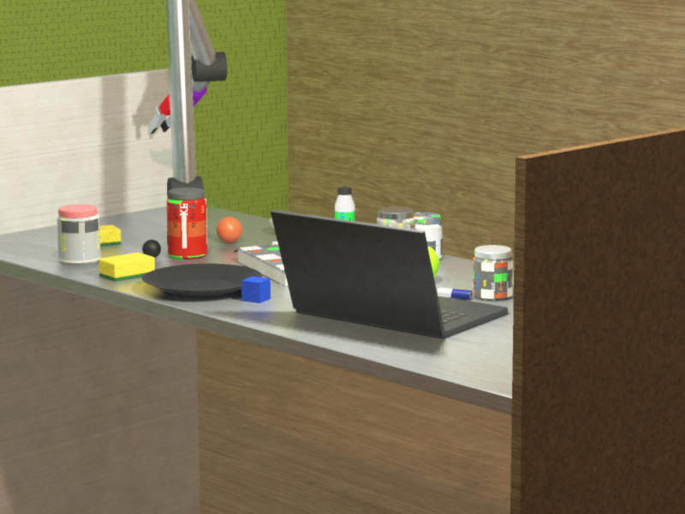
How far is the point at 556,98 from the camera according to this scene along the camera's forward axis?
6749 mm

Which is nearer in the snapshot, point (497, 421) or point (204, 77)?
point (204, 77)

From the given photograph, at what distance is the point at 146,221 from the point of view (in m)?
4.313

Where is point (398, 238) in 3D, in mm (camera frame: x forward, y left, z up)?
(3212, -97, 32)

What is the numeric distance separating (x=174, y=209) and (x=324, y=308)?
608 mm

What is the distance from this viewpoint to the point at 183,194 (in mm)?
3878

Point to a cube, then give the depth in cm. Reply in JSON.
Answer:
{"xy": [255, 289], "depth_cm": 353.0}

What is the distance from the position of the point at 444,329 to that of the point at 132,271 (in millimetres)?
759

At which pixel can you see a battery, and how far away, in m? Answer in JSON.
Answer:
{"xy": [455, 293], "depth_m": 3.551}

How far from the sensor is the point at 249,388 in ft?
19.996

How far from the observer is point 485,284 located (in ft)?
11.591

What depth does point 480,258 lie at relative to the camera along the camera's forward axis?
3532 mm

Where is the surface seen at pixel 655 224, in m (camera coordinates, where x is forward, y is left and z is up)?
(3.070, -0.517, 0.054)

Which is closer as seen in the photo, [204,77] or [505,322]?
[505,322]

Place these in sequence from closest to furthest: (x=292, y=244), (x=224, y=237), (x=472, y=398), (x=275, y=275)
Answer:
1. (x=472, y=398)
2. (x=292, y=244)
3. (x=275, y=275)
4. (x=224, y=237)

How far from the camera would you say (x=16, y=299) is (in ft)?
13.876

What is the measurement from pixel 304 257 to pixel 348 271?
9.6 centimetres

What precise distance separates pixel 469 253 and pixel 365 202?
0.645 meters

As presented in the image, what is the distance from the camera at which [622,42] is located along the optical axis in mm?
6463
